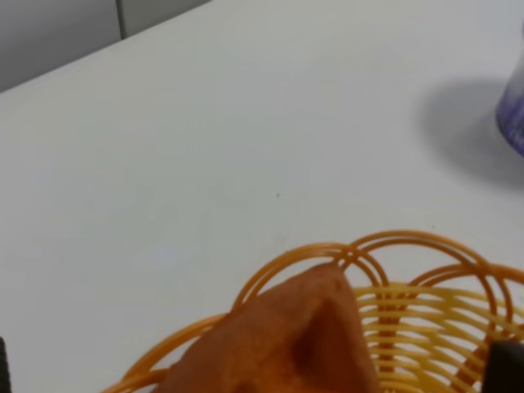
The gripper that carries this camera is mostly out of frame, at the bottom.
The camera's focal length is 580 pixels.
Right now, the basket at column 389, row 242 is 5.6 inches from the gripper tips.
